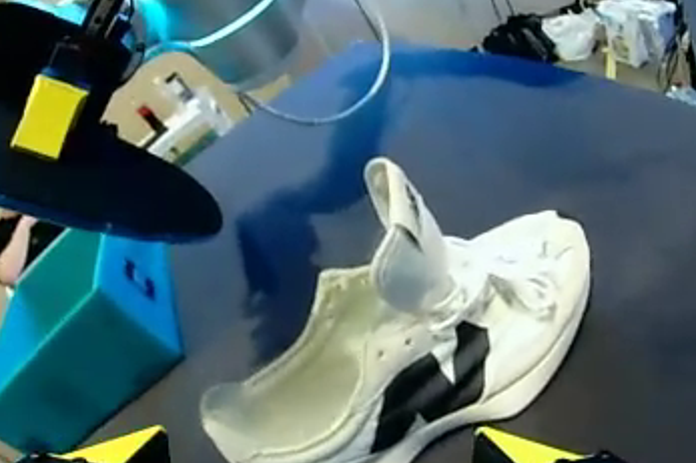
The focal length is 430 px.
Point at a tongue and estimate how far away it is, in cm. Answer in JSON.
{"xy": [410, 265], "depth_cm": 19.7}
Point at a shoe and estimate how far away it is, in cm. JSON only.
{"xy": [436, 339], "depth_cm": 23.0}
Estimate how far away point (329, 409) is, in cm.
27.4
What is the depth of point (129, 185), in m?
0.16
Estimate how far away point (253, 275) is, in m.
0.52
